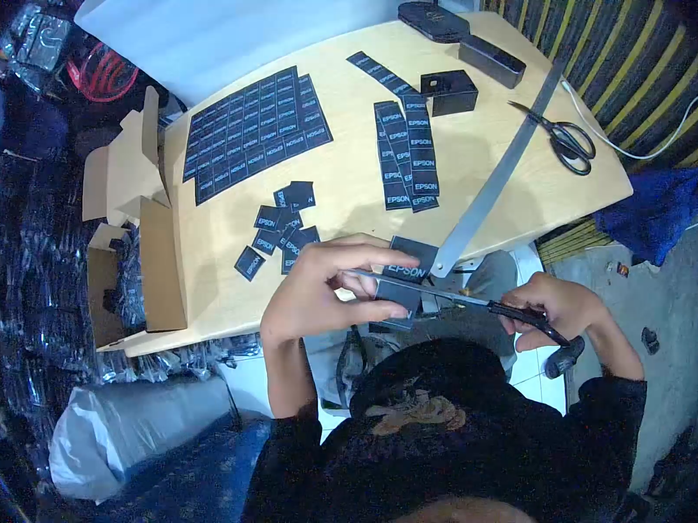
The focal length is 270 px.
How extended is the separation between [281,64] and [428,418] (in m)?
0.737

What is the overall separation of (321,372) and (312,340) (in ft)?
0.333

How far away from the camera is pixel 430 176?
14.75 inches

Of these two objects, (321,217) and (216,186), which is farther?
(216,186)

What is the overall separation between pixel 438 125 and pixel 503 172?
0.423ft

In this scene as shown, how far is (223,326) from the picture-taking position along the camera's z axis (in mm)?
416

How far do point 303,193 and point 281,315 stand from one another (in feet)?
0.817

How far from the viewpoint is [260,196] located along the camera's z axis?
43.1 centimetres

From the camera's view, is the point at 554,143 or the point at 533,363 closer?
the point at 554,143

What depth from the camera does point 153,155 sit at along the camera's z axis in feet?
1.476

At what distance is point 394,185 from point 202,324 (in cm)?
40.6

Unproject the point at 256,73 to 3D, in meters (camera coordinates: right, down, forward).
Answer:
(-0.222, -0.455, 0.500)

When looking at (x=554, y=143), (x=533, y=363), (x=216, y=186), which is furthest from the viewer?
(x=533, y=363)

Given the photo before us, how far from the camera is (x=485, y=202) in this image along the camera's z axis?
1.145ft

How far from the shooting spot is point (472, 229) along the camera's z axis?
0.348 metres

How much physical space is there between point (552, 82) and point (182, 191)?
833 millimetres

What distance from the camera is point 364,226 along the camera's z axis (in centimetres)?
38.5

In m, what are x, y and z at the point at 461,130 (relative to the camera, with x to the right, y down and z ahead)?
(0.185, -0.215, 0.373)

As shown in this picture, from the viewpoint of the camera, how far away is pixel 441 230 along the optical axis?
14.02 inches

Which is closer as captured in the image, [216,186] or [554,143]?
[554,143]

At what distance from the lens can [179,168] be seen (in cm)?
49.9

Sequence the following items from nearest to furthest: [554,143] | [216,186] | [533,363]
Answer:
[554,143] → [216,186] → [533,363]

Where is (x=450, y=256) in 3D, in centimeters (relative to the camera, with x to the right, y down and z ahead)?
(13.9, -0.7, 35.2)
